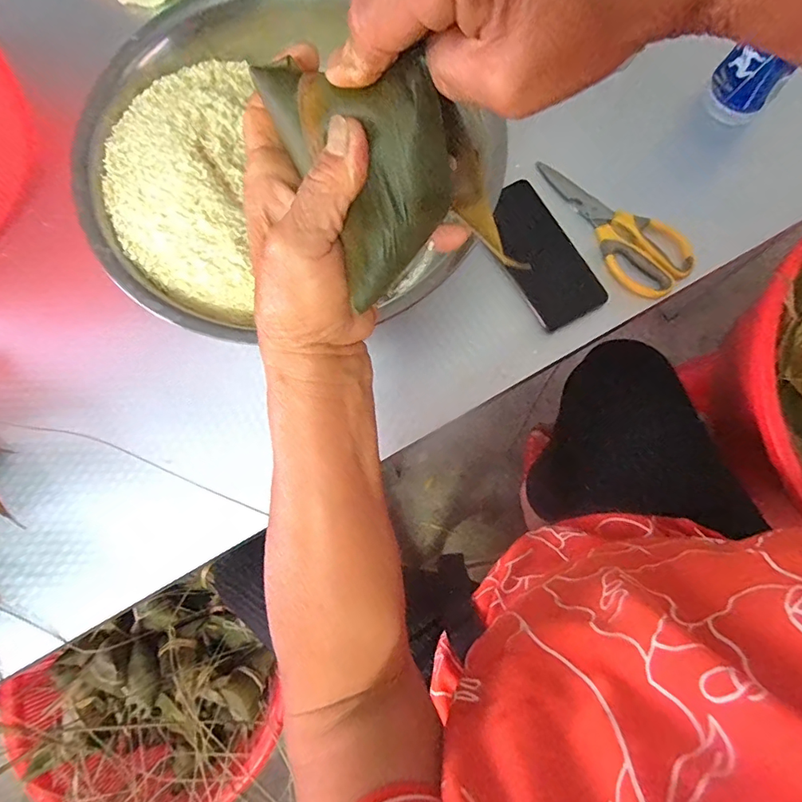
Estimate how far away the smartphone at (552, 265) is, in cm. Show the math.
Edges: (503, 188), (590, 313)
Actual size across the line of sight ≈ 15.9 cm
Size in the image = √((590 - 503)² + (313 - 188)²) = 152 px
Focal length ≈ 480 px
Distance from the camera = focal length × actual size / size in the image = 480 × 15.9 / 152 = 50.2 cm
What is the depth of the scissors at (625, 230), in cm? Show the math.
Edges: (537, 171), (692, 248)
Actual size across the line of sight ≈ 18.9 cm
Size in the image = √((692 - 537)² + (248 - 171)²) = 173 px
Distance from the camera = focal length × actual size / size in the image = 480 × 18.9 / 173 = 52.4 cm
